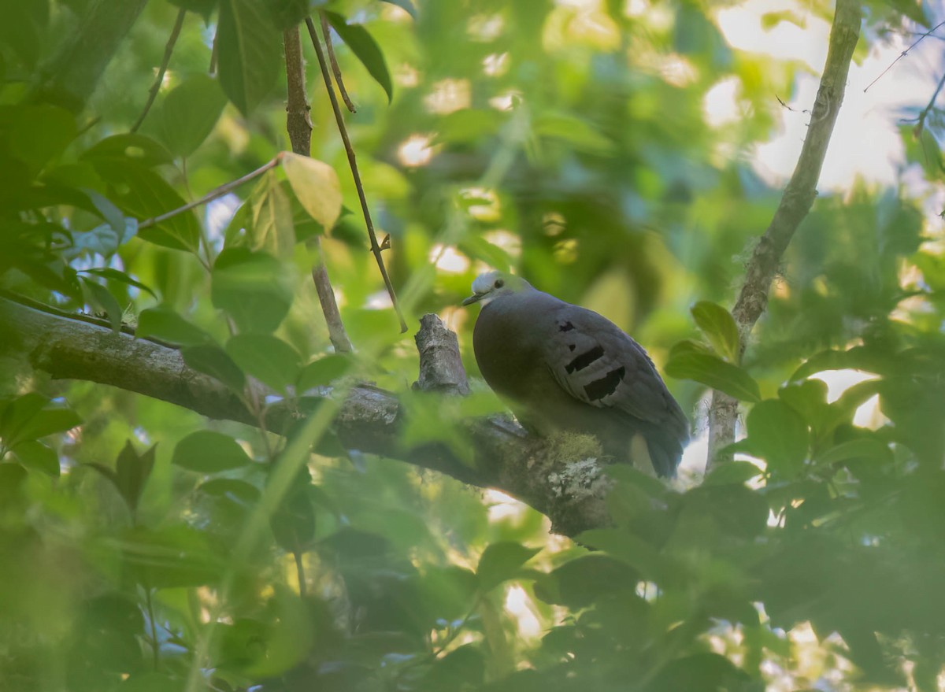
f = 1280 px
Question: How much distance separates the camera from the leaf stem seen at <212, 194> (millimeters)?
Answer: The depth is 881 millimeters.

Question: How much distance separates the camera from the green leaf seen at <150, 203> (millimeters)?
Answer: The depth is 874 millimeters.

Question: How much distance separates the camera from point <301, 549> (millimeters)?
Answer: The depth is 791 millimeters.

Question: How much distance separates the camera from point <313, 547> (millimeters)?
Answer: The depth is 788 millimeters.

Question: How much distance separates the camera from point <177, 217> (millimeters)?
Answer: The depth is 866 millimeters.

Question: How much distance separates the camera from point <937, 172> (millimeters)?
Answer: The depth is 830 millimeters.

